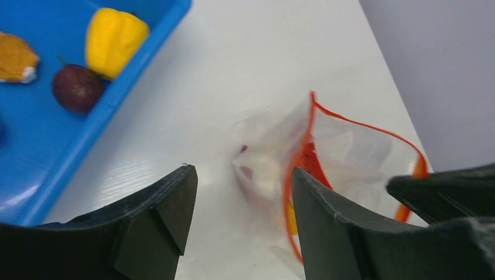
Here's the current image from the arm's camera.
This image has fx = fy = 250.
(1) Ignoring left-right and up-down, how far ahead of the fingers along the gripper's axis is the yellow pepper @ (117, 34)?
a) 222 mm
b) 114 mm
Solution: a)
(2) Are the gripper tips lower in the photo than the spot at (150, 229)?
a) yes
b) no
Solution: b)
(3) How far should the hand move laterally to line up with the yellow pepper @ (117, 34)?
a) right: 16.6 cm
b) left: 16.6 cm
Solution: b)
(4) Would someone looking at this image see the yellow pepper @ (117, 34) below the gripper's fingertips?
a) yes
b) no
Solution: b)
